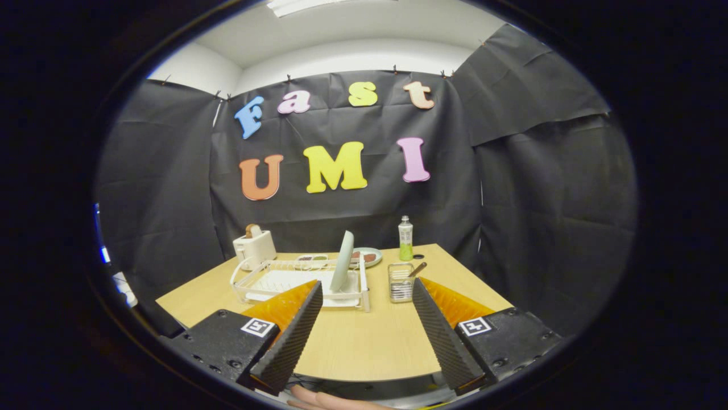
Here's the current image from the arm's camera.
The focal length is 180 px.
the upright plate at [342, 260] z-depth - 17.8 in
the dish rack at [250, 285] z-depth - 19.3 in
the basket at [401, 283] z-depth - 18.8 in
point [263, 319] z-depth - 2.9 in
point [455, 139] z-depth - 39.5 in
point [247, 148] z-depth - 37.5 in
